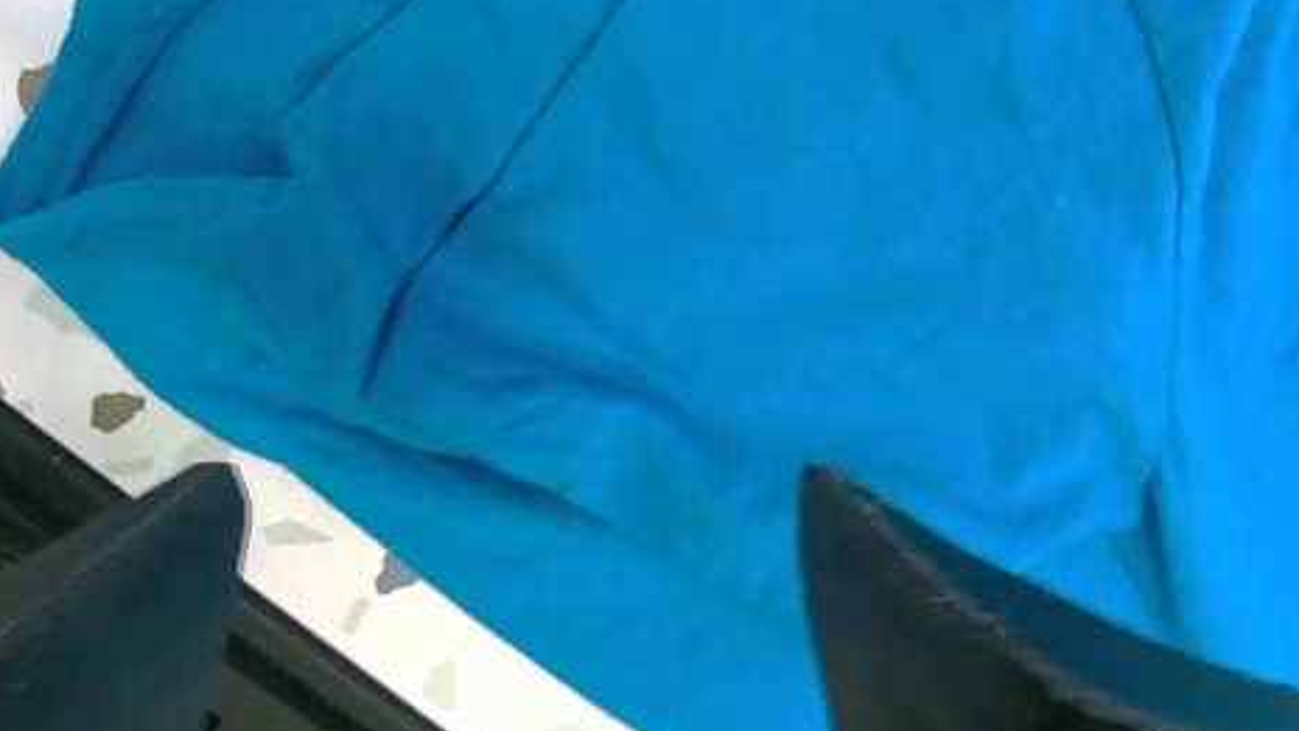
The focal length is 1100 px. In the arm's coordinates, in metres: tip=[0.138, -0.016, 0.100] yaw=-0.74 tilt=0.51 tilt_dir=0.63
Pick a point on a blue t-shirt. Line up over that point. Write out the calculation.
Blue t-shirt: pixel (760, 57)
Spot straight below the gripper: (486, 293)
Gap right in the image ≈ 0.057 m
Gap up in the image ≈ 0.047 m
Image right, in the arm's axes = (cos(yaw), sin(yaw)) = (cos(-0.74), sin(-0.74)) = (0.738, -0.674)
Image up, in the arm's axes = (-sin(yaw), cos(yaw)) = (0.674, 0.738)
Move = gap right × image right + gap up × image up = 0.057 × (0.738, -0.674) + 0.047 × (0.674, 0.738) = (0.074, -0.004) m
Goal = tip + move = (0.138, -0.016) + (0.074, -0.004) = (0.212, -0.020) m
Distance to move = √(0.074² + (-0.004)²) = 0.074 m
Lined up before moving (within 0.02 m)? 0.074 ≥ 0.02, so no
